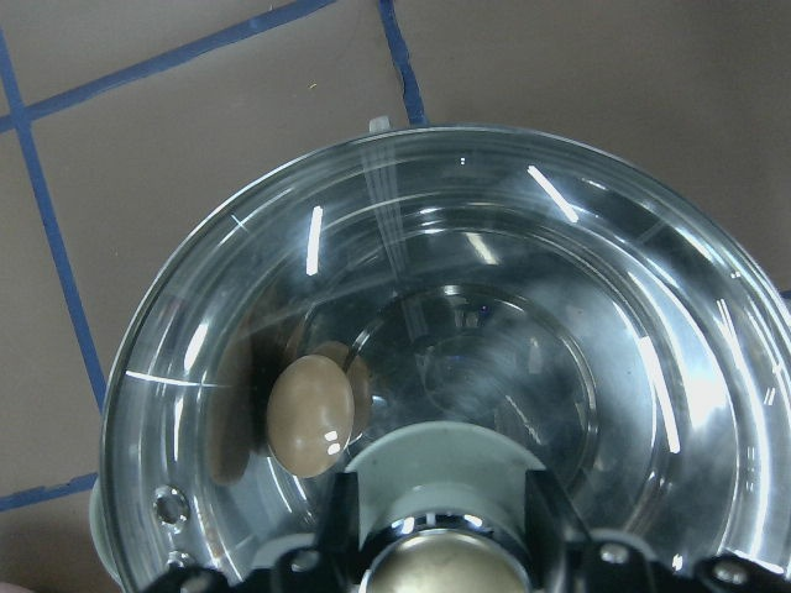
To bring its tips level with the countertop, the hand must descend 17.6 centimetres.
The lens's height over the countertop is 33.3 centimetres.
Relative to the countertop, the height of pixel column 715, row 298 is 12.6 centimetres.
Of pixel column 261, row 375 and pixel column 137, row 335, pixel column 261, row 375 is lower.
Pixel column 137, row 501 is 14.2 centimetres above the countertop.
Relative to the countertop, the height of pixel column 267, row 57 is 0.0 centimetres.
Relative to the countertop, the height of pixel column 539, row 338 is 3.9 centimetres.
